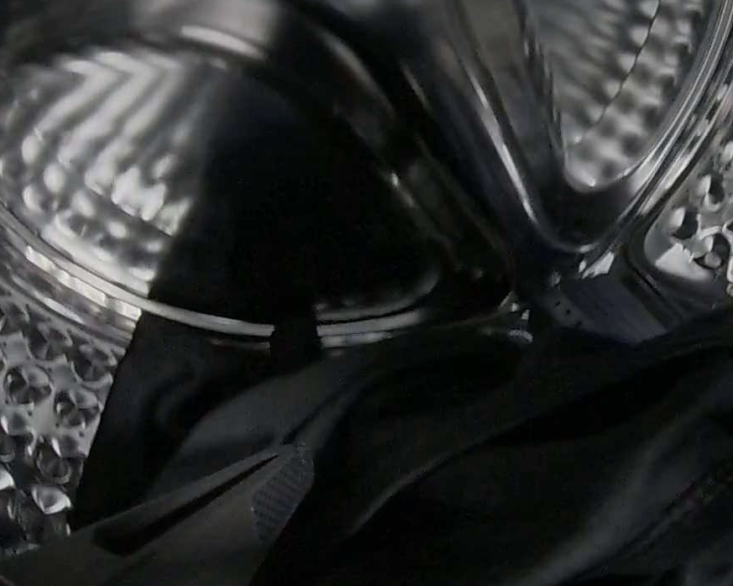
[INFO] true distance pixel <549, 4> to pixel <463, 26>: 4.9 cm
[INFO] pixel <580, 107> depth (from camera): 20.9 cm
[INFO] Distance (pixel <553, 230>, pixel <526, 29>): 12.9 cm
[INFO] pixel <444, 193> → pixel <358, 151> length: 5.3 cm
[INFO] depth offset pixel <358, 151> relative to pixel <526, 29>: 4.3 cm
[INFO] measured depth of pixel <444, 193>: 23.3 cm
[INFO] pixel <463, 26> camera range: 16.3 cm
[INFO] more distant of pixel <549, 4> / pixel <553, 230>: pixel <553, 230>
